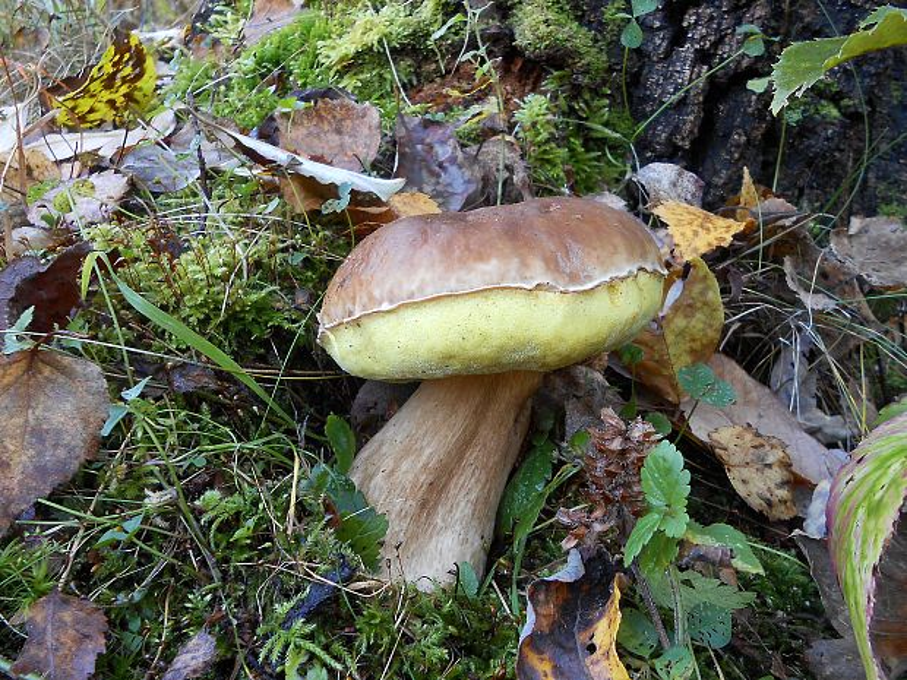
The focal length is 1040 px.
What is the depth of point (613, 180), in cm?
49.5
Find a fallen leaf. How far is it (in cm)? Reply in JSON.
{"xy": [305, 164], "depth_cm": 41.6}
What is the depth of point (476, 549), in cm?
37.1
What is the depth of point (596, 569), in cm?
32.0
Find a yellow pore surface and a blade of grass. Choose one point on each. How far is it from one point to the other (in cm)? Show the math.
Yellow pore surface: pixel (495, 329), depth ≈ 31.1 cm
Blade of grass: pixel (196, 342), depth ≈ 35.4 cm
Difference in the image plane ≈ 10.0 cm
Depth difference = 35.4 - 31.1 = 4.3 cm
Distance = √(difference in the image plane² + depth difference²) = √(10.0² + 4.3²) = 10.9 cm
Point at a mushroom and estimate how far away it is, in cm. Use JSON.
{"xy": [476, 353], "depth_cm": 31.8}
